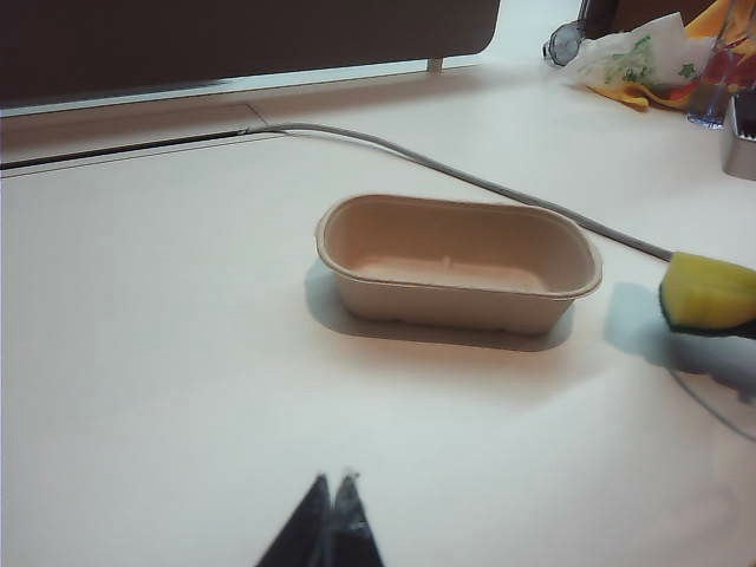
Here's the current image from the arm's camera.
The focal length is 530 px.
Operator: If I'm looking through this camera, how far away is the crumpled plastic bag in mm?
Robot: approx. 730 millimetres
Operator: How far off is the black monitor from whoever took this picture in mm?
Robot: approx. 551 millimetres
